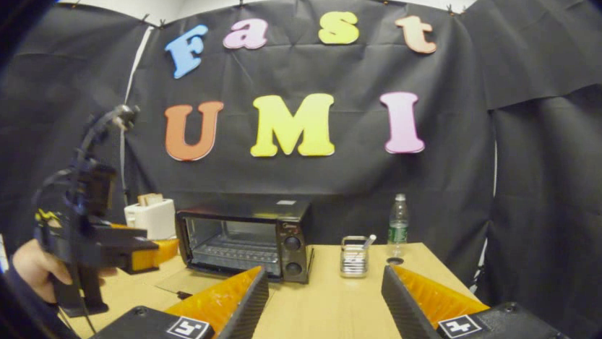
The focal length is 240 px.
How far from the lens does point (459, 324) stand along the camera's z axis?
52 millimetres

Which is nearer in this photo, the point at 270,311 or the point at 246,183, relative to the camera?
the point at 270,311

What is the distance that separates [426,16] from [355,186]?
49.03 inches

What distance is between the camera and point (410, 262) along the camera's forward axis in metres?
0.625

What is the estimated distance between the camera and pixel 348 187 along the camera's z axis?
93.6 centimetres

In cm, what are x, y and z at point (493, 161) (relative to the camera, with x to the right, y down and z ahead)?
(90.7, -5.7, 81.8)

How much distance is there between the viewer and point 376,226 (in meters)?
0.907

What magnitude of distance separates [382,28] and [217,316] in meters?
1.369

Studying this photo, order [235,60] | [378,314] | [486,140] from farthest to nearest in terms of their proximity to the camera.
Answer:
[235,60] > [486,140] > [378,314]

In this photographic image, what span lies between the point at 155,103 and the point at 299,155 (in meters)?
0.856

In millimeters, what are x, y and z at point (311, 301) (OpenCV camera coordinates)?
(18, 339, 447)

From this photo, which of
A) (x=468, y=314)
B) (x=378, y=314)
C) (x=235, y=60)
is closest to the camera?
(x=468, y=314)

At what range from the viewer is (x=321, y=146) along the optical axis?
3.182 ft

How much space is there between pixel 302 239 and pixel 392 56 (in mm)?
1026

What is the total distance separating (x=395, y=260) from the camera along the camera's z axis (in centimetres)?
64.7

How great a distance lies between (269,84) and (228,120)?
0.868 ft

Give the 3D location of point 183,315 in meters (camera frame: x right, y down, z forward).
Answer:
(-0.056, 0.074, 0.076)

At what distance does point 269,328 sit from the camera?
0.342m

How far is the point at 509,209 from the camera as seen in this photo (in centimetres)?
67.7

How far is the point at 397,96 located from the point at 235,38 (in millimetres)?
902

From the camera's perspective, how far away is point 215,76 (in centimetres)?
102.7

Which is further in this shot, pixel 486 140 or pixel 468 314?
pixel 486 140

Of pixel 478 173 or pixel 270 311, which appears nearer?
pixel 270 311
